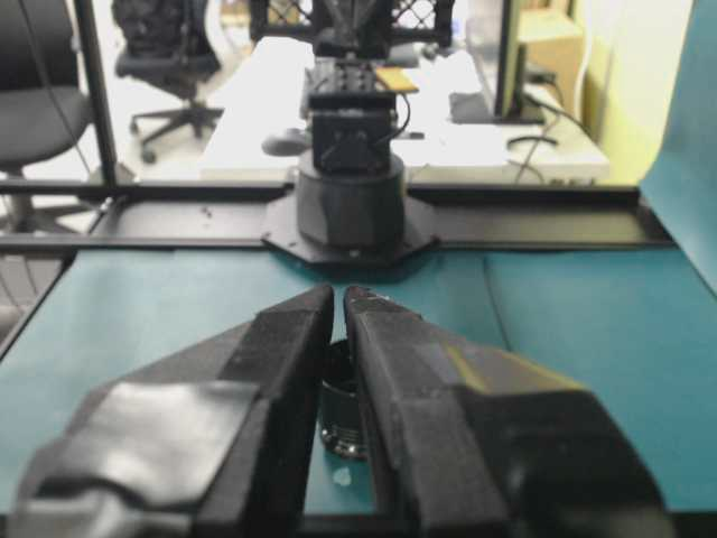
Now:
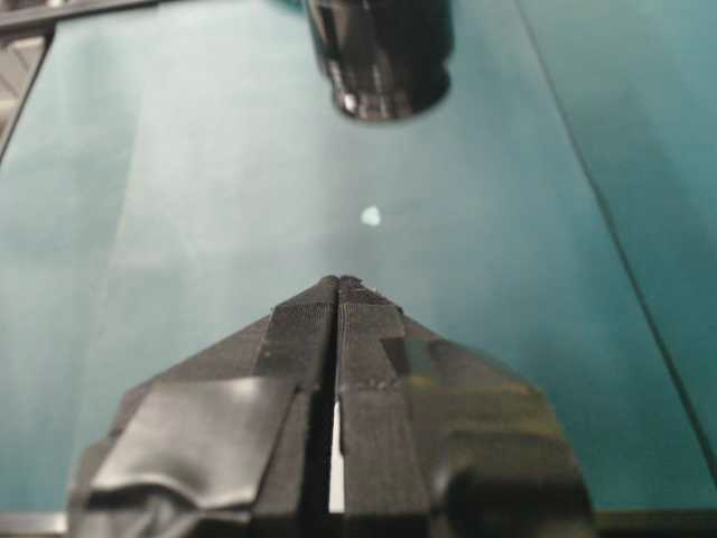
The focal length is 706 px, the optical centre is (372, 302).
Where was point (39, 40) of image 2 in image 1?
[57, 263]
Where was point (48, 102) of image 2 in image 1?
[56, 320]
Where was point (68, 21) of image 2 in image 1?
[88, 251]
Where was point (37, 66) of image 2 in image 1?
[52, 286]
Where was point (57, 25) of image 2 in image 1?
[78, 252]
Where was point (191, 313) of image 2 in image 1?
out of view
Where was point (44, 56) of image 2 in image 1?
[60, 278]
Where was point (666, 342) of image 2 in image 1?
out of view
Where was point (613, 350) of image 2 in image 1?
out of view
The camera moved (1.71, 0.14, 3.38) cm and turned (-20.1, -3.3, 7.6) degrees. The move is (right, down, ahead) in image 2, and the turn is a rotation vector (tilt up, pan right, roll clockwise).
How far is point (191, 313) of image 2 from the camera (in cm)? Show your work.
Match in image 1: out of view, so can't triangulate
Depth: about 45.6 cm
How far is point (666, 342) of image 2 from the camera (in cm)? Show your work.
Match in image 1: out of view, so can't triangulate
Depth: about 39.2 cm
